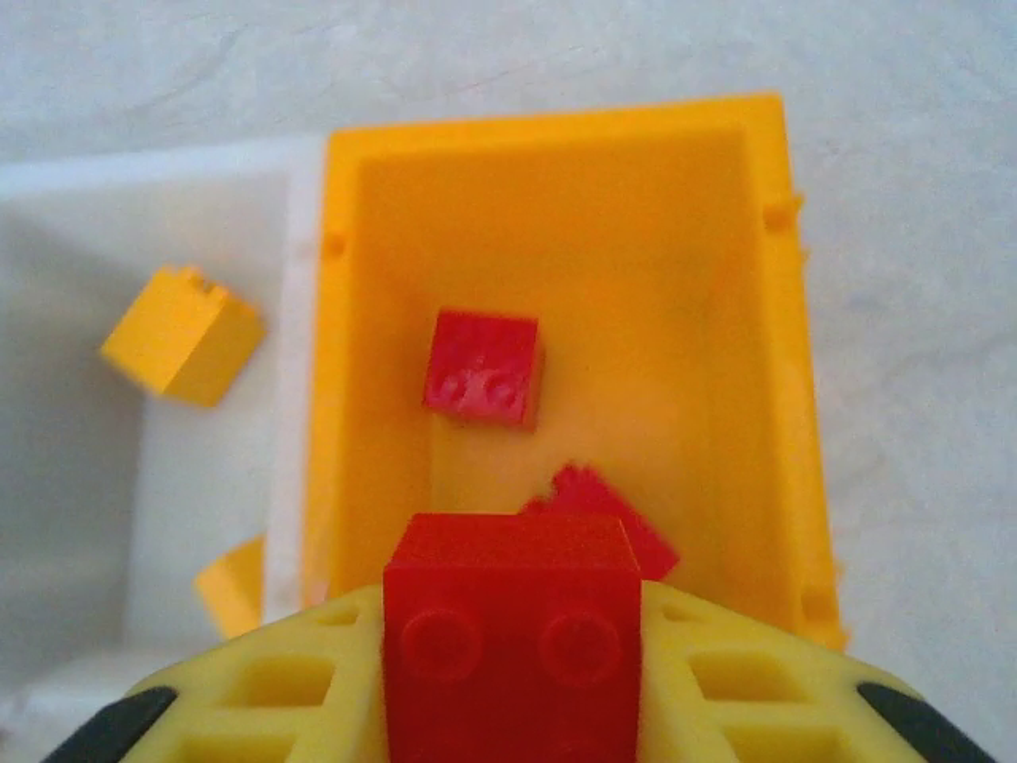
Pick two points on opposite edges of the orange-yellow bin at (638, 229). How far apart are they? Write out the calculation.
Physical span ≈ 11.9 cm
Opposite edges: (313, 412), (810, 370)
Span in the image = √((810 - 313)² + (412 - 370)²) = 499 px
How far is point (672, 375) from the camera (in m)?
0.219
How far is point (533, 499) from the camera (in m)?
0.213
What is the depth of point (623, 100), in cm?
24.4
